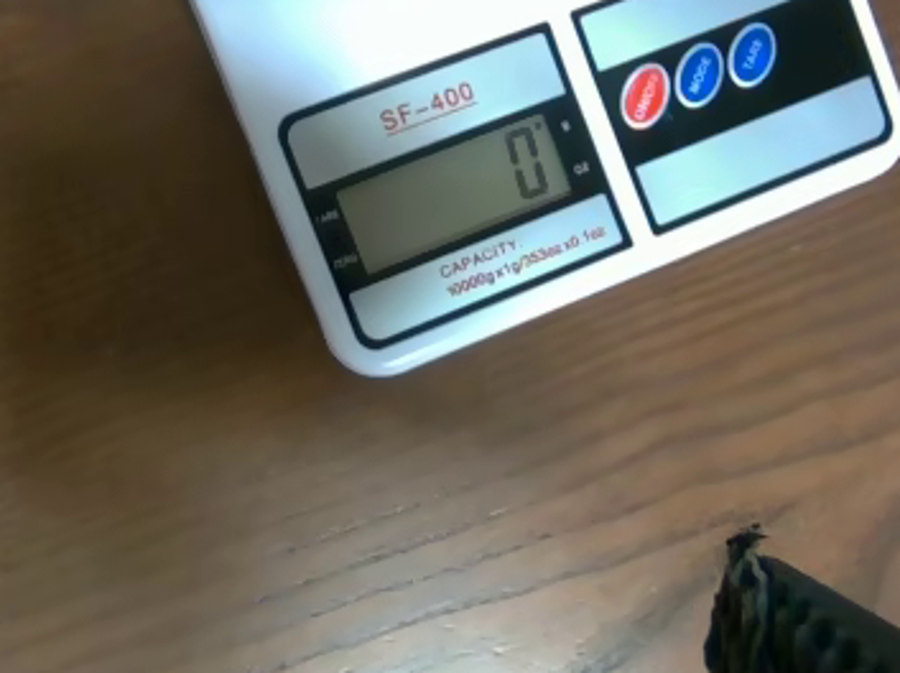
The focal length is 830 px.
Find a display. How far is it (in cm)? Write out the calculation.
Pixel: (495, 177)
Endpoints: (352, 232), (556, 152)
Size in pixels = √((556 − 352)² + (232 − 152)²) = 219 px
Physical size ≈ 5.1 cm
Depth = focal length × physical size ÷ size in pixels = 830 × 5.1 ÷ 219 = 19.3 cm
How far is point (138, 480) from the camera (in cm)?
19.2
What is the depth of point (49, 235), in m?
0.198
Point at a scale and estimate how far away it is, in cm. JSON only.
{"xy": [554, 65], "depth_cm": 19.0}
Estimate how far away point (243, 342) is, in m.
0.198
